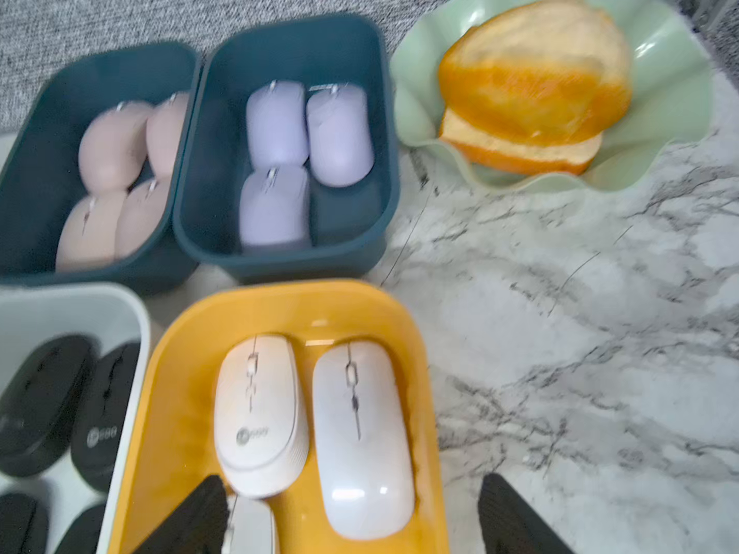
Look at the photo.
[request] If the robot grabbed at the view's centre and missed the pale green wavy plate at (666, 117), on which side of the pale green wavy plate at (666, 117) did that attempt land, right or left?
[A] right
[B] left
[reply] [B] left
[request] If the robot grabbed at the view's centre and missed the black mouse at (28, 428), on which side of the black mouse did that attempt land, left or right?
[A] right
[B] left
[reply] [A] right
